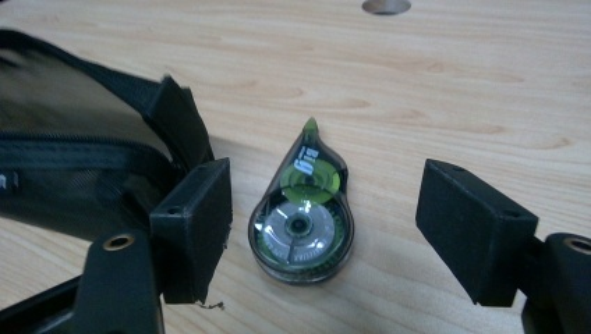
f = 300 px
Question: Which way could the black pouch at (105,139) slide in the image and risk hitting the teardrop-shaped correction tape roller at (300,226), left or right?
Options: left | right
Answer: right

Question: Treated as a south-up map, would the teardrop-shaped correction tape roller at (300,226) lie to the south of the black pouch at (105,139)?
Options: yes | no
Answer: no

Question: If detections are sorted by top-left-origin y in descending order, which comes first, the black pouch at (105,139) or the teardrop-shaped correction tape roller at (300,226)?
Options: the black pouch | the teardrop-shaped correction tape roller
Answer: the teardrop-shaped correction tape roller

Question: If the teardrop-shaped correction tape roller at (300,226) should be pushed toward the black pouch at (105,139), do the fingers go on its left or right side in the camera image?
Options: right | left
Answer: right

